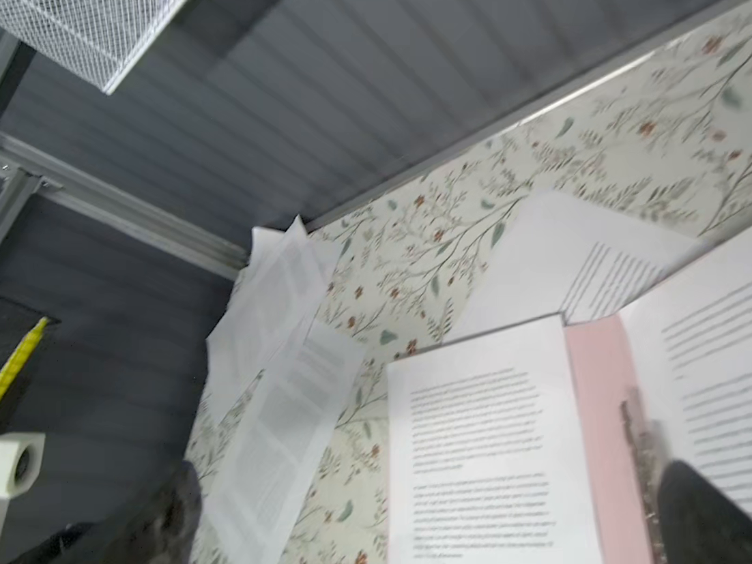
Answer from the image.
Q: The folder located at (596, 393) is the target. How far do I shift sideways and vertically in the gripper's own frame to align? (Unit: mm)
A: Right by 134 millimeters / down by 192 millimeters.
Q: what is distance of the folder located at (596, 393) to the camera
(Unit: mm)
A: Approximately 369 millimeters.
